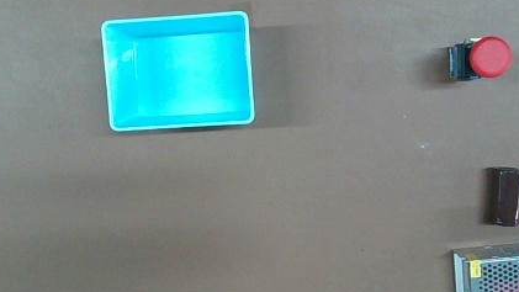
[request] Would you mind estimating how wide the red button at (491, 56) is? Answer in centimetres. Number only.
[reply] 4
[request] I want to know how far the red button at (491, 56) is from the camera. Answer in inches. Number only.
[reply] 18
